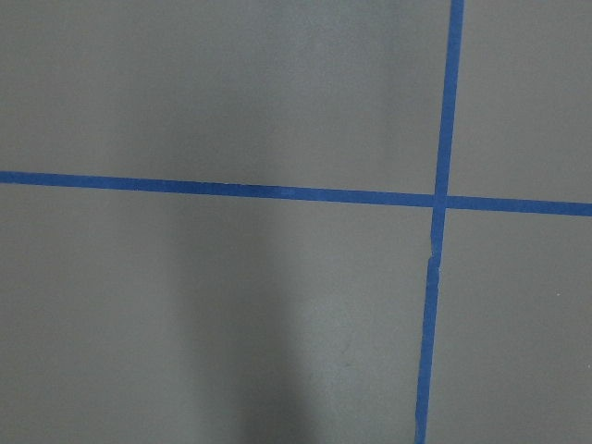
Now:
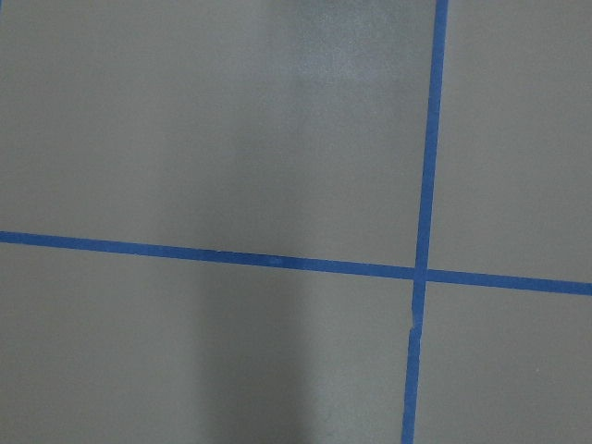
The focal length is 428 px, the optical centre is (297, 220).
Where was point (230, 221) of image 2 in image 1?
[237, 151]
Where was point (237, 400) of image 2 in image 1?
[252, 335]
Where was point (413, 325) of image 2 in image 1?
[432, 253]
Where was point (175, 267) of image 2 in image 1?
[180, 202]
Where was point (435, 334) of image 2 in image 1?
[454, 262]
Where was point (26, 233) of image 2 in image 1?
[16, 171]
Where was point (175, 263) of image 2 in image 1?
[179, 197]
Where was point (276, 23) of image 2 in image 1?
out of view
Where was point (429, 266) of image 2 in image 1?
[449, 193]
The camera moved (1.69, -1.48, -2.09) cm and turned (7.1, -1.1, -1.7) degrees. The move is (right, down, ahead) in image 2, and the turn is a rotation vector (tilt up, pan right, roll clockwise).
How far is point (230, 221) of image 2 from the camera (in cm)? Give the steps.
Same point in image 1: (237, 151)
Lens distortion: small
Without the rotation = (237, 151) rotated by (-7.1, 1.1, 1.7) degrees = (247, 203)
Parallax in y = 203 − 221 = -18 px
Pixels from centre = 203 − 220 = -17 px
Depth = (focal length × move down − pixels from centre × move ahead) ÷ parallax = (428 × (-1.48) − (-17) × (-2.09)) ÷ (-18) = (-633.44 − 35.53) ÷ (-18) = -668.97 ÷ (-18) = 37.2 cm
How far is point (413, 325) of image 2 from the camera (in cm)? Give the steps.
Same point in image 1: (432, 253)
Lens distortion: small
Without the rotation = (432, 253) rotated by (-7.1, 1.1, 1.7) degrees = (442, 312)
Parallax in x = 442 − 413 = 29 px
Pixels from centre = 442 − 297 = 145 px
Depth = (focal length × move right − pixels from centre × move ahead) ÷ parallax = (428 × 1.69 − 145 × (-2.09)) ÷ 29 = (723.32 − (-303.05)) ÷ 29 = 1026.37 ÷ 29 = 35.4 cm
